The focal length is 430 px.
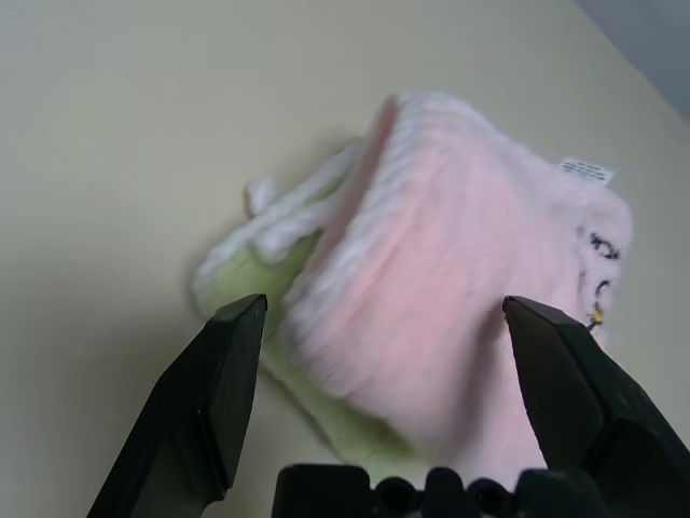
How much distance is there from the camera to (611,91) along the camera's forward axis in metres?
0.72

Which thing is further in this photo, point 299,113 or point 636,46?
point 636,46

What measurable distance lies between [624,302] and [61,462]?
0.47 metres

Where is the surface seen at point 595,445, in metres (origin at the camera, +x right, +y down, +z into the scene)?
(0.046, 0.033, 0.077)

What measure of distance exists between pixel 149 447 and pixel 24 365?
11.7 centimetres

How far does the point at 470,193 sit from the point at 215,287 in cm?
10.2

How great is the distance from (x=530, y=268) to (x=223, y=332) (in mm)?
115

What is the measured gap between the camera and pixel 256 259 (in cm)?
16.7

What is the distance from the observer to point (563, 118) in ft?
1.78

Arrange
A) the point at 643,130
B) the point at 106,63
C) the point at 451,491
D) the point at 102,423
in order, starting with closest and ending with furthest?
the point at 451,491
the point at 102,423
the point at 106,63
the point at 643,130

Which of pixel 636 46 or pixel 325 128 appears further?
pixel 636 46

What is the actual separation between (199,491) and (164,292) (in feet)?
0.39

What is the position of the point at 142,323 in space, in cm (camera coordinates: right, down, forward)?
(-8.4, 2.5, 17.7)

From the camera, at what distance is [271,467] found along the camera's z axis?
0.595 ft

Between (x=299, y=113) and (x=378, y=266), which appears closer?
(x=378, y=266)

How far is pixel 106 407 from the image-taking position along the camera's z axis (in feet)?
0.52

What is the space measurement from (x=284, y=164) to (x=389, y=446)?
0.16 metres

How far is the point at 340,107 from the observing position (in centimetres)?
30.5

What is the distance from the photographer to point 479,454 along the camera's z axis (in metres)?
0.14

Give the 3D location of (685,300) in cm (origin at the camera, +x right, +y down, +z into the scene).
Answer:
(41.0, 4.5, 50.9)

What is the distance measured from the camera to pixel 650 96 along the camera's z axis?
84.7 cm

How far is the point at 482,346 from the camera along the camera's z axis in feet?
0.45

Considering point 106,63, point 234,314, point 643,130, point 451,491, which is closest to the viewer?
point 451,491
